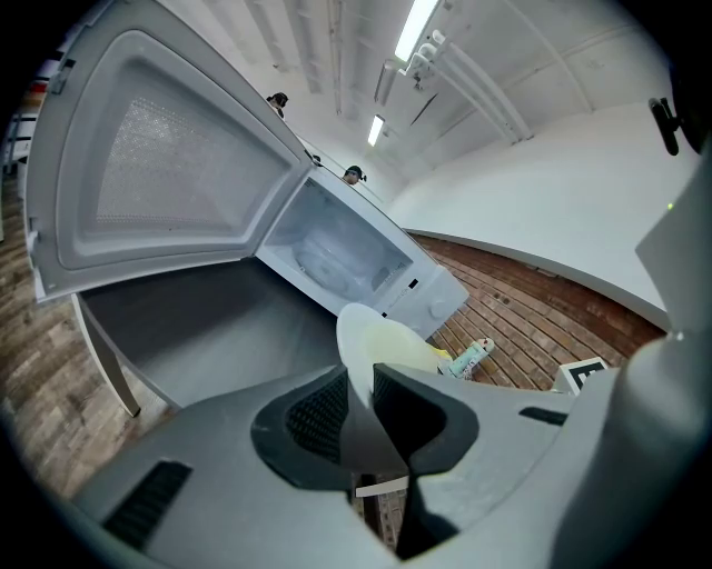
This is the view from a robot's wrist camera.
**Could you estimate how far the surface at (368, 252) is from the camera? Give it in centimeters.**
about 59.8 cm

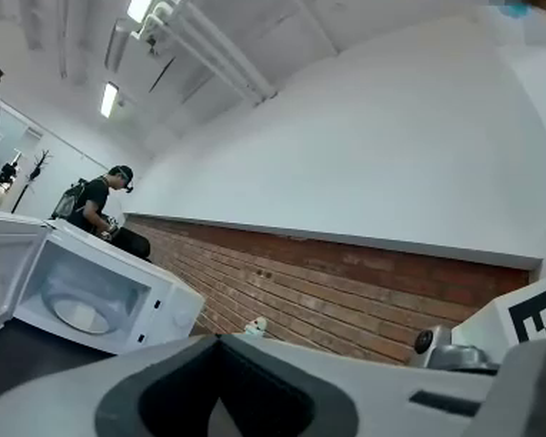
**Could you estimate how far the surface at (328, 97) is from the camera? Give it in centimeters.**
about 141.5 cm

